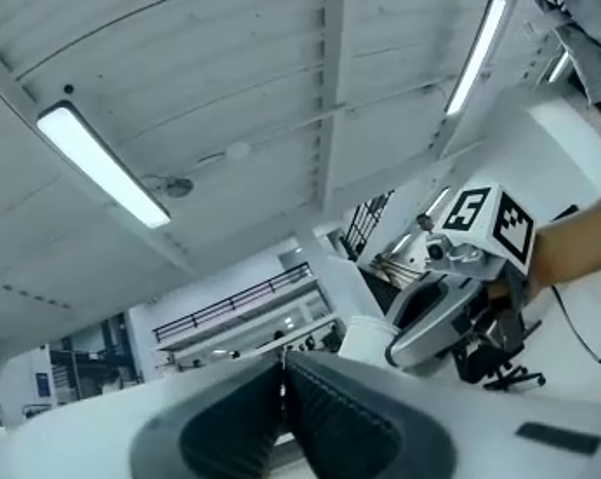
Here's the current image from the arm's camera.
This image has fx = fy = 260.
Input: Find the depth of the point at 278,84. A rough figure will do.
Output: 172 cm
Input: How far into the scene is the point at 92,94, counting from the camera? A rough figure will do.
Output: 112 cm
Input: Estimate depth: the point at 184,44. A rough figure will do.
Output: 117 cm
